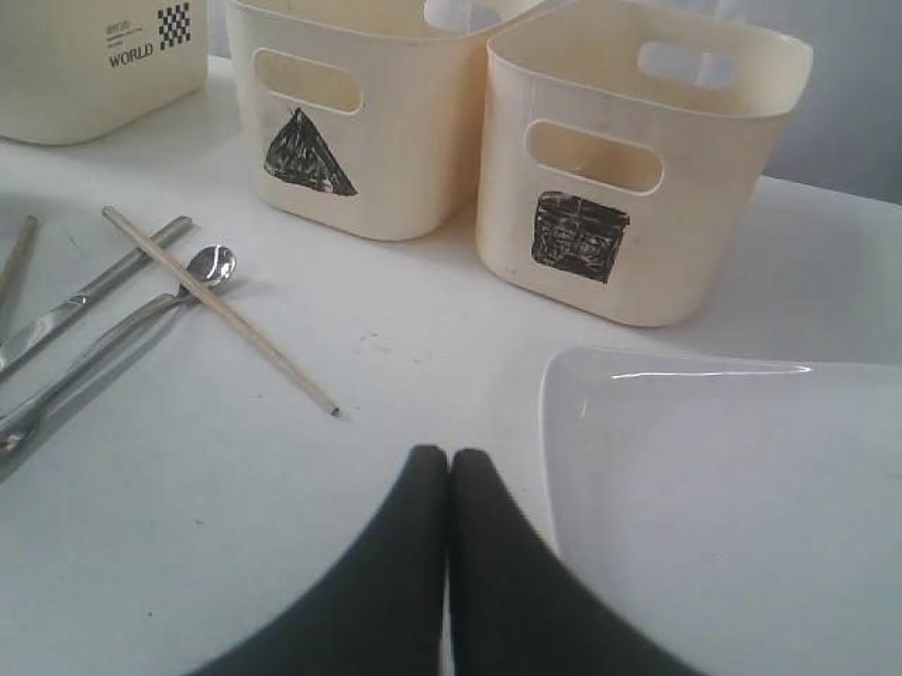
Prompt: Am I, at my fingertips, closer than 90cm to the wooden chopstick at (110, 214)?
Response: yes

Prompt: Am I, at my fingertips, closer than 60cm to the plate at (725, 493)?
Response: yes

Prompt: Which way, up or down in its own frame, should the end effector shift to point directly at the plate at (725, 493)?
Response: down

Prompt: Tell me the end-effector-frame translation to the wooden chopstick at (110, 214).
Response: left 22.8cm, then down 3.5cm, then forward 37.4cm

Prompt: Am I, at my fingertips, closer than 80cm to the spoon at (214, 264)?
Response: yes

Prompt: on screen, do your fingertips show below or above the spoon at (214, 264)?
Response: below

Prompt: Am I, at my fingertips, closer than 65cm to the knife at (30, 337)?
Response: yes

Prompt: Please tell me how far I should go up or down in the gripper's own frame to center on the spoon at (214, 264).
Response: down 5.4cm

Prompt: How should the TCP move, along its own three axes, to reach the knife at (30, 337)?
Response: left 22.5cm, then down 7.6cm, then forward 25.4cm

